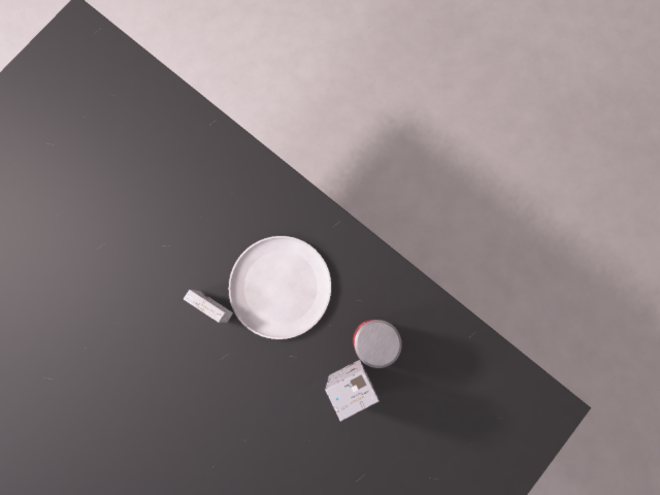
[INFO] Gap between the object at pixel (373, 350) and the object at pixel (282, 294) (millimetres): 64
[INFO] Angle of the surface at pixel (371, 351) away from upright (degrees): 90
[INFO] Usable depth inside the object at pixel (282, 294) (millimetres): 11
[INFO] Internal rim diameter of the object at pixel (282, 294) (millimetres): 181
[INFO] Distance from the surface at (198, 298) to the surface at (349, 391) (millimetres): 308
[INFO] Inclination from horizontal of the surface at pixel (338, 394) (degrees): 0
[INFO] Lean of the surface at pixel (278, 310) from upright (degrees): 90
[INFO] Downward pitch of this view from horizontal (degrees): 81
